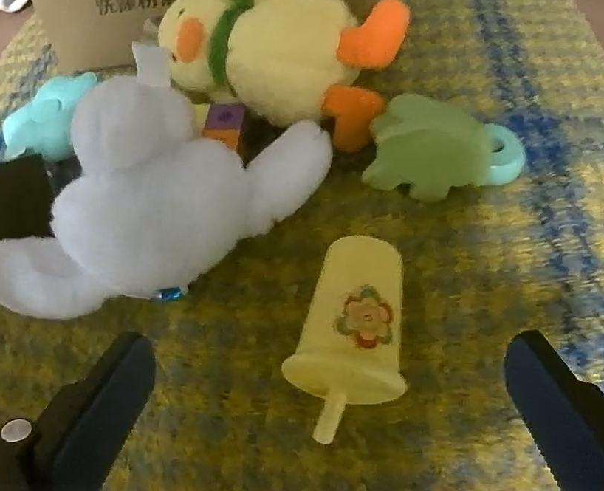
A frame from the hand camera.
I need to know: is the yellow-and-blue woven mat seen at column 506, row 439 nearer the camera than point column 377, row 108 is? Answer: Yes
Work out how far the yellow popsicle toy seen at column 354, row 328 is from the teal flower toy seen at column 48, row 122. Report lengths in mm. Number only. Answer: 213
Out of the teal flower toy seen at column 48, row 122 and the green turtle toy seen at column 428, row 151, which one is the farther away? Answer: teal flower toy
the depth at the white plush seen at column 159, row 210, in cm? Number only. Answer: 16.0
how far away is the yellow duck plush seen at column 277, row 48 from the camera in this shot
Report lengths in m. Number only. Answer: 0.198
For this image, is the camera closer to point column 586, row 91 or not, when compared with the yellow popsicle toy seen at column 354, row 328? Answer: No
